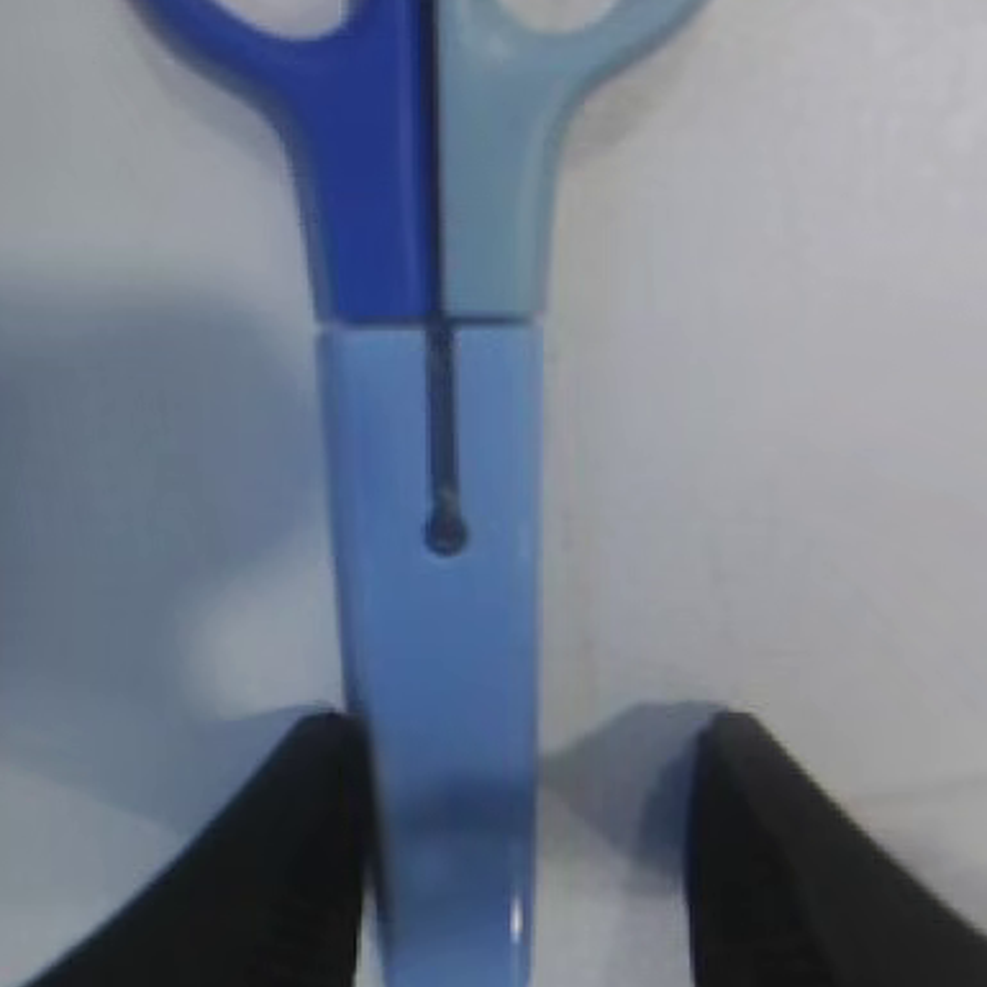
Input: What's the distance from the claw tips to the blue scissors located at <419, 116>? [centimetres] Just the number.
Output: 6.4
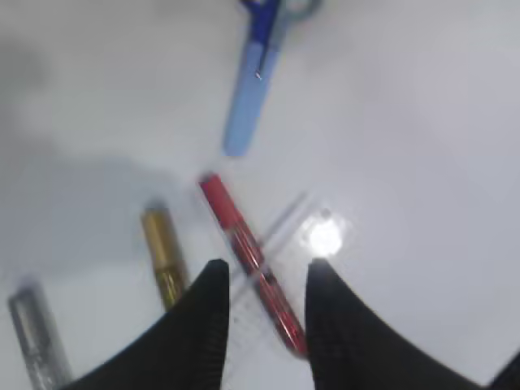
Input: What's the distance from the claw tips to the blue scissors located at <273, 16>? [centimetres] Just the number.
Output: 17.2
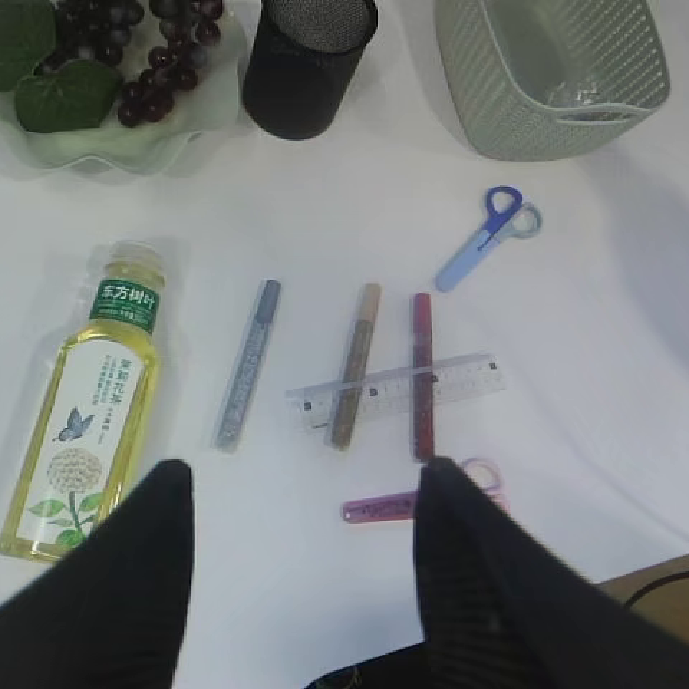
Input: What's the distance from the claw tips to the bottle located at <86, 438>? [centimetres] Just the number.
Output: 31.0
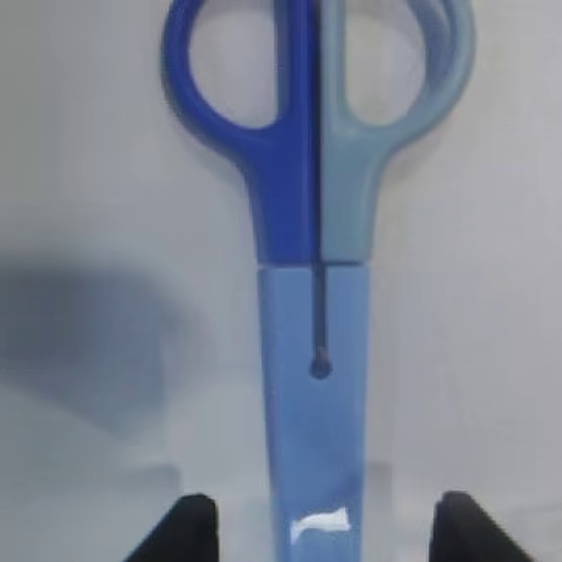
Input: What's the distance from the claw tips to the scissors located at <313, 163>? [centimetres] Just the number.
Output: 6.5
